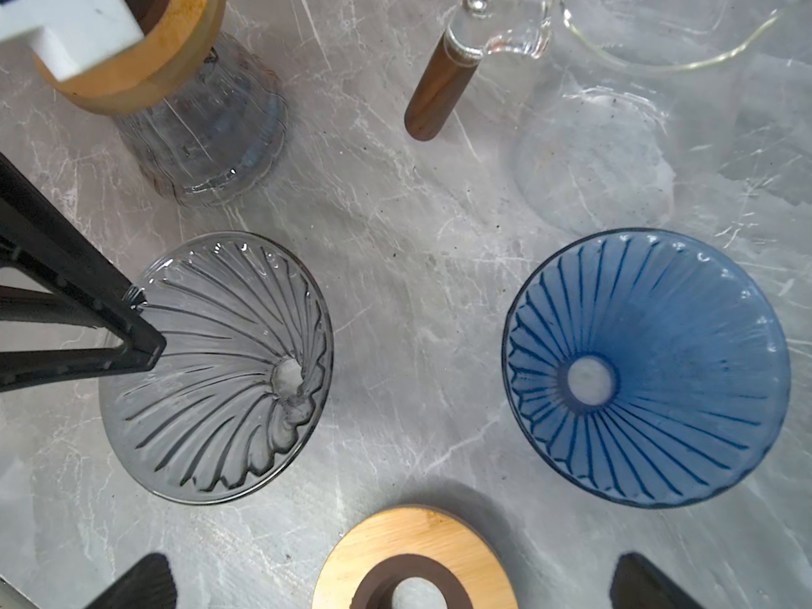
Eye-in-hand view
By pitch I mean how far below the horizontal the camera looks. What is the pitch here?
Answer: 71°.
